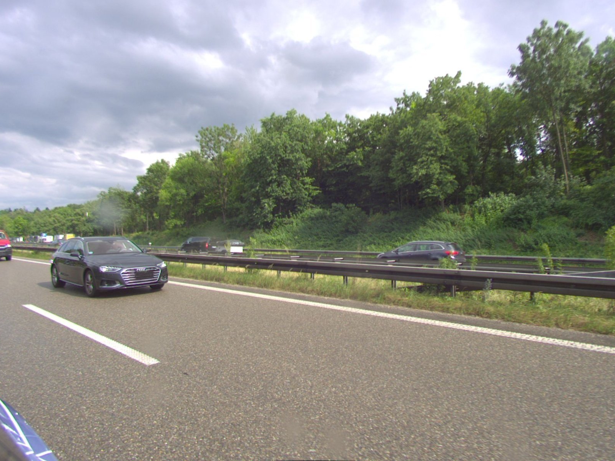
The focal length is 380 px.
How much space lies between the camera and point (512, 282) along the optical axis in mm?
6693

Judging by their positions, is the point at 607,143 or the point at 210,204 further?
the point at 210,204

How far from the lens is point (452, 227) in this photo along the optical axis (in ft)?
114

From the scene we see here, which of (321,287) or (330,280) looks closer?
(321,287)

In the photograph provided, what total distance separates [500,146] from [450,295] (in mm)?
48631

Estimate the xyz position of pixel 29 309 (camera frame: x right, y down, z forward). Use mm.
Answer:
(-5668, 1570, 7984)

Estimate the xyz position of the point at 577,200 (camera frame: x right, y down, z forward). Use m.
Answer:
(20.90, -2.23, 29.19)

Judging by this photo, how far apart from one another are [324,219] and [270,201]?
7.64 m

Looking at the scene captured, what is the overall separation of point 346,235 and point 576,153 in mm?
25364

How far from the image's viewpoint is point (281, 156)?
47.6 meters

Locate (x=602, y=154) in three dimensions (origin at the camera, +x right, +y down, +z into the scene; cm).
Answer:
(3089, -776, 3930)

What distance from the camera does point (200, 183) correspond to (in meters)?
64.2

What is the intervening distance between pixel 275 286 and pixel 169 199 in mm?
56847

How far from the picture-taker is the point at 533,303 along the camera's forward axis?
682cm

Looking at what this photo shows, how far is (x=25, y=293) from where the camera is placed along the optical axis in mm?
10520

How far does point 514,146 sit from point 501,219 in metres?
20.6

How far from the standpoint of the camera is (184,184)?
72862mm

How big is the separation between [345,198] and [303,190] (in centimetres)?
614

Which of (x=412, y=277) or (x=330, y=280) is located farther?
(x=330, y=280)

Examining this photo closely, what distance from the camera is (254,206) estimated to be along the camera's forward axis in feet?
168

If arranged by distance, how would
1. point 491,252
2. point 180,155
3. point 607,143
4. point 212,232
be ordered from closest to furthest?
point 491,252 → point 607,143 → point 212,232 → point 180,155

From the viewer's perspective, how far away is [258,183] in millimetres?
50205

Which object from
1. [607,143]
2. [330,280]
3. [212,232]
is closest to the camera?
[330,280]
